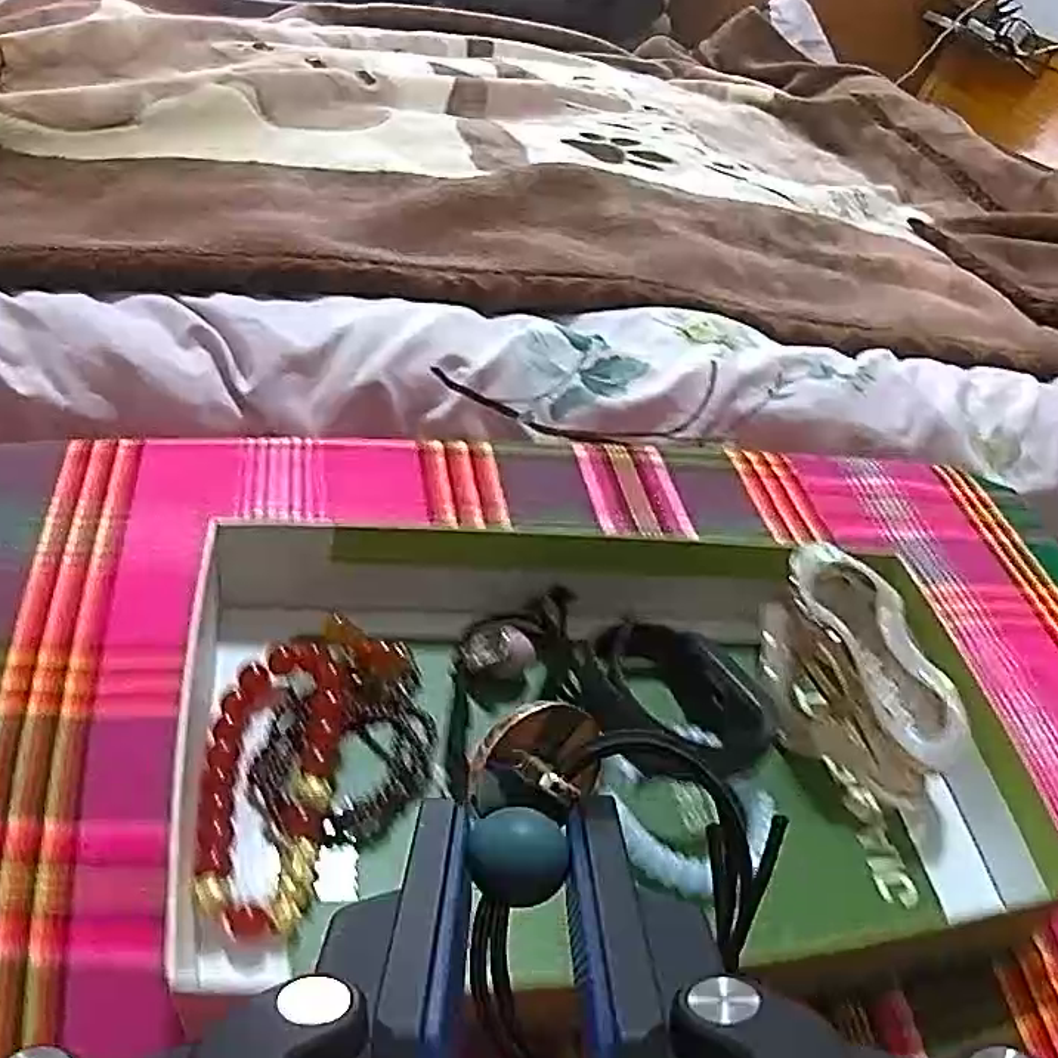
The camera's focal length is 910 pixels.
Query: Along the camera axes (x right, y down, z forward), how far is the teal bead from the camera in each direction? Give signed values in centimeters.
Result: -0.1, 3.2, 11.0
